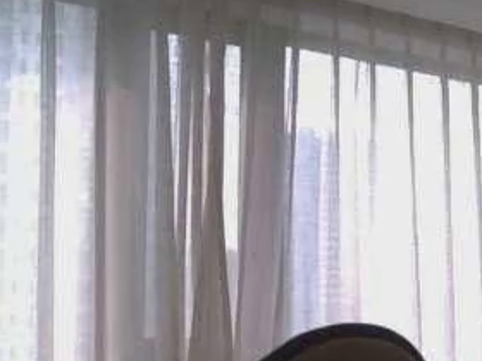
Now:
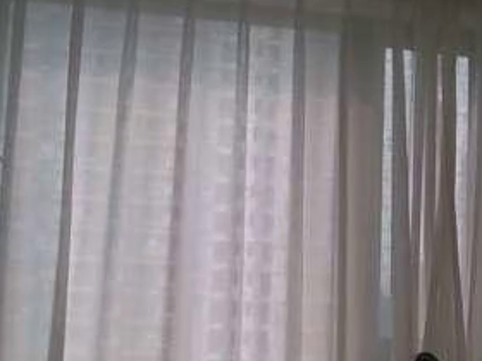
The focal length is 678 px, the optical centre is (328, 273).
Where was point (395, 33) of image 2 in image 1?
[159, 15]
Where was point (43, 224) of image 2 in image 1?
out of view
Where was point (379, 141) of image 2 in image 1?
[141, 132]
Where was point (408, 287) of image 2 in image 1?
[174, 288]
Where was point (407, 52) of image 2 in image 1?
[172, 37]
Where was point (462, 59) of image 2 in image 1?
[231, 48]
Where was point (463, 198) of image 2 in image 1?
[232, 194]
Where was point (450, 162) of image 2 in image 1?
[217, 157]
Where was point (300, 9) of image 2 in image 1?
out of view
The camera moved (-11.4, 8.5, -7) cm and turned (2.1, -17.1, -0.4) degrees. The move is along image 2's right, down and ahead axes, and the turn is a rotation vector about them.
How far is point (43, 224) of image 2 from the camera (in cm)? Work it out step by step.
Match in image 1: out of view, so can't triangulate
Estimated depth ≈ 224.6 cm
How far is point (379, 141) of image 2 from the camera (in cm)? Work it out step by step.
Match in image 1: (141, 132)
Lens distortion: small
Corrected for the turn = (141, 132) rotated by (-2.1, 17.1, 0.4) degrees = (349, 162)
Disparity in x = 349 − 379 = -30 px
Pixels from centre = 349 − 328 = 21 px
Depth = (focal length × move right − pixels from centre × move ahead) / disparity = (678 × (-11.4) − 21 × (-7)) / (-30) = (-7729.2 − (-147)) / (-30) = -7582.2 / (-30) = 252.7 cm
